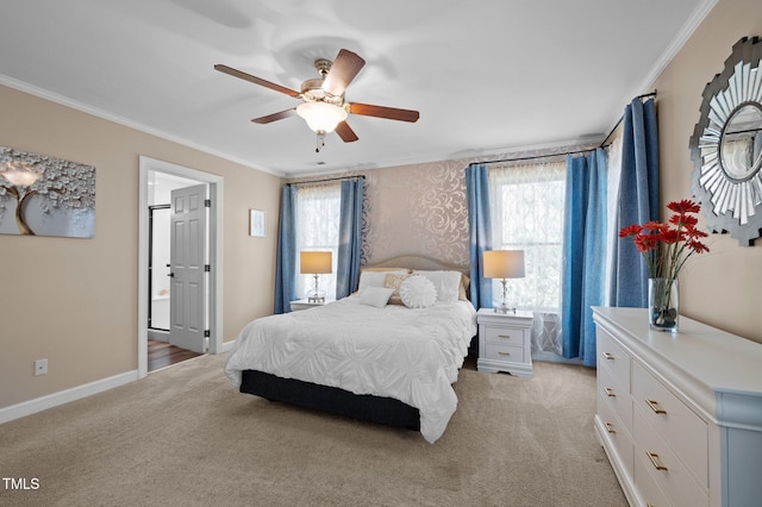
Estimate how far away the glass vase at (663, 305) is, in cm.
151.1
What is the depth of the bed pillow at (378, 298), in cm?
361.5
